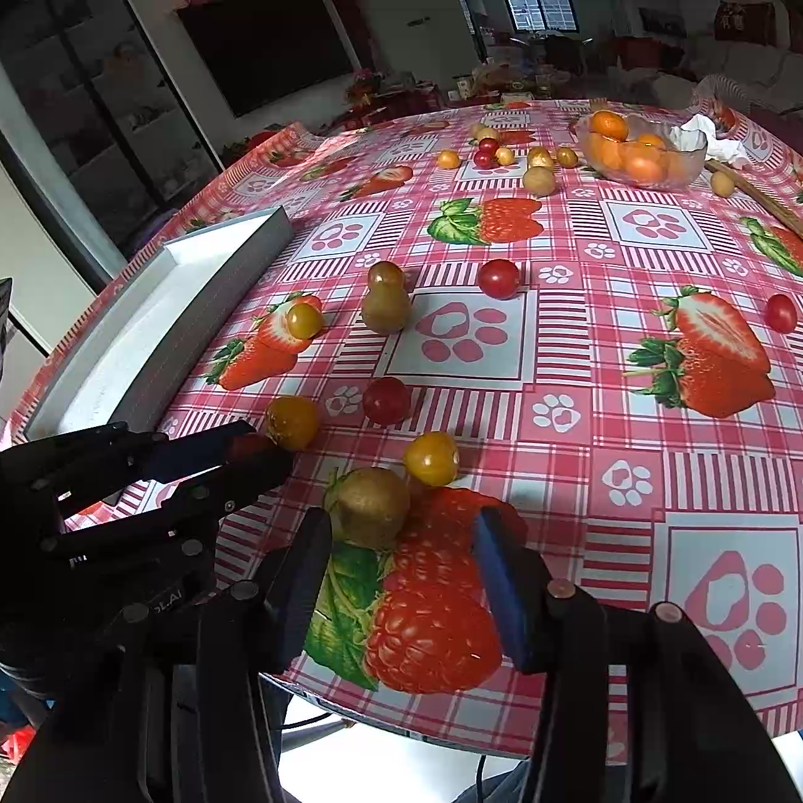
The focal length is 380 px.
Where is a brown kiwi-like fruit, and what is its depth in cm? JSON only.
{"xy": [372, 507], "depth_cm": 12.1}
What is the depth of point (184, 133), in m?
1.346
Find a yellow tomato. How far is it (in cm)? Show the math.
Location: (430, 458)
Edges: (403, 459), (459, 459)
Apparent span = 459 - 403 = 56 px
True span ≈ 2.0 cm
Distance = focal length · true span / apparent span = 380 · 2.0 / 56 = 13.6 cm
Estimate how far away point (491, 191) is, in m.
0.271
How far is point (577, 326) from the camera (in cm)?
16.4
